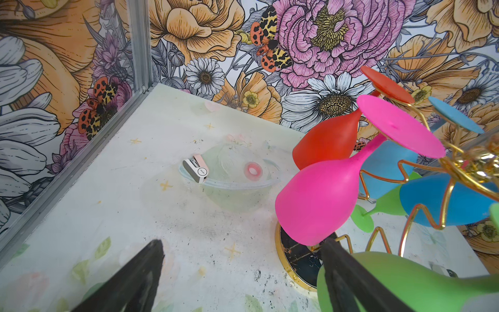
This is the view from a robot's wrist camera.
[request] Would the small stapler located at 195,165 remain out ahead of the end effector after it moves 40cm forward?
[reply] Nope
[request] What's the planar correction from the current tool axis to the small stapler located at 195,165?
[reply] 4.1in to the left, then 4.7in down
